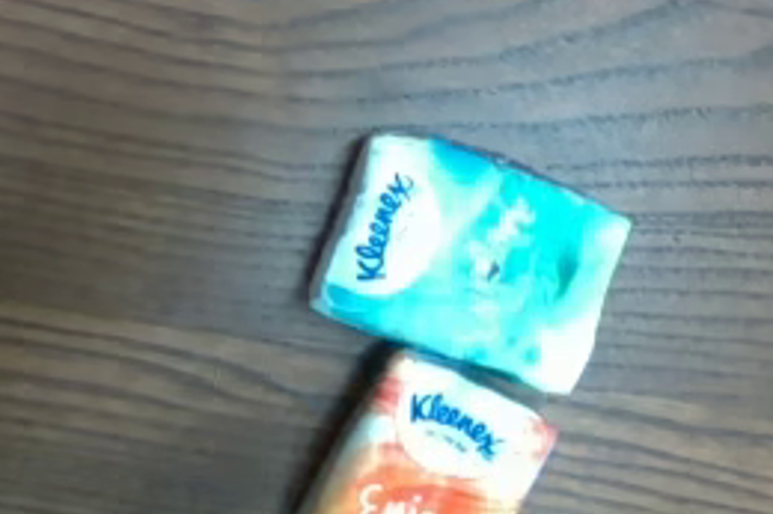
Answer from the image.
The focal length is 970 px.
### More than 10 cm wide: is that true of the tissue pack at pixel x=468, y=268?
nope

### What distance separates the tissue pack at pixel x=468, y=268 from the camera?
Looks like 257 mm.

